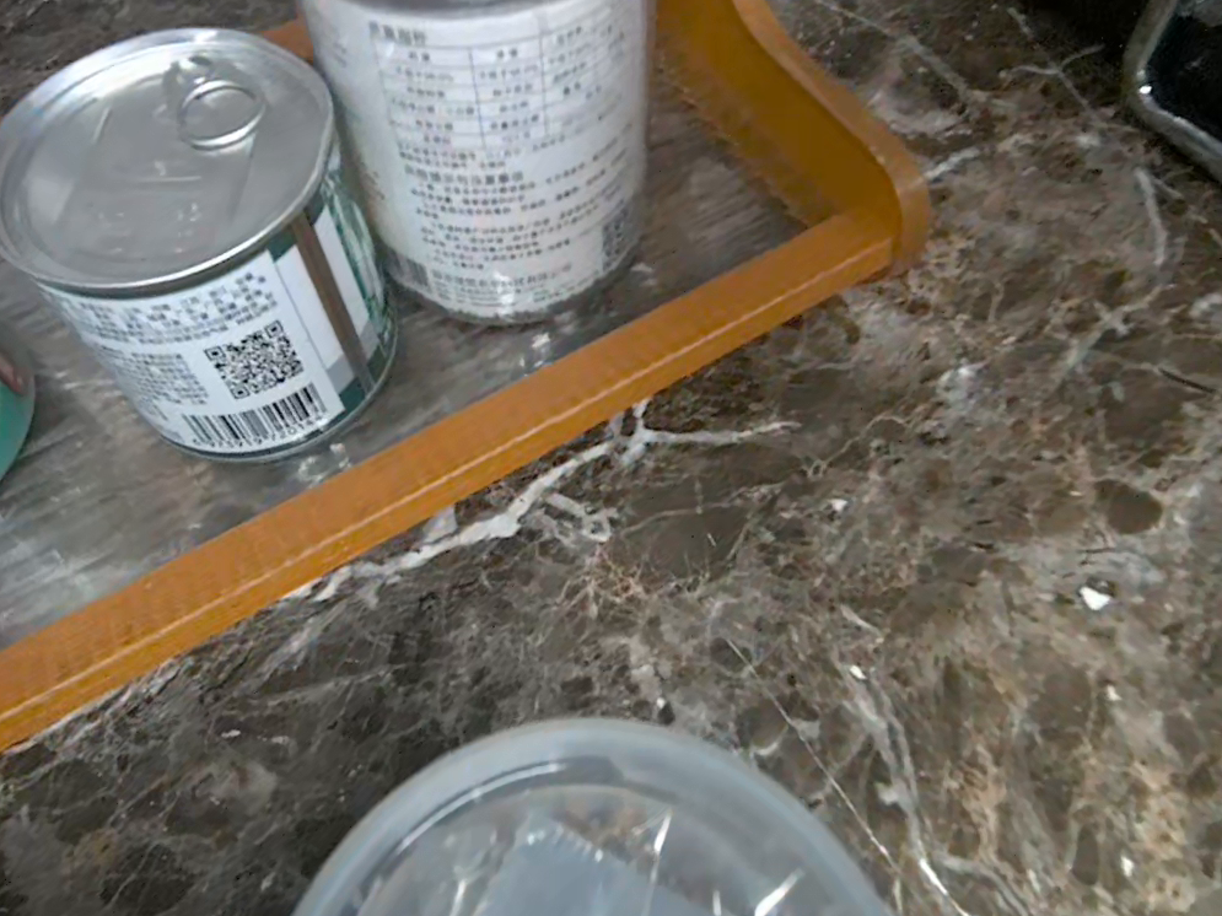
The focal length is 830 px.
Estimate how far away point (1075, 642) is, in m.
0.209
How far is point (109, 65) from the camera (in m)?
0.190
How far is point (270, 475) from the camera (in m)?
0.231
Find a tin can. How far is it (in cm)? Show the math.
Position in the image: (156, 190)
Opposite edges: (88, 345), (334, 130)
Span in the image = sqrt((334 - 88)^2 + (345 - 130)^2) = 327 px
Actual span: about 6.9 cm
Depth = focal length * actual span / span in the image = 830 * 6.9 / 327 = 17.5 cm
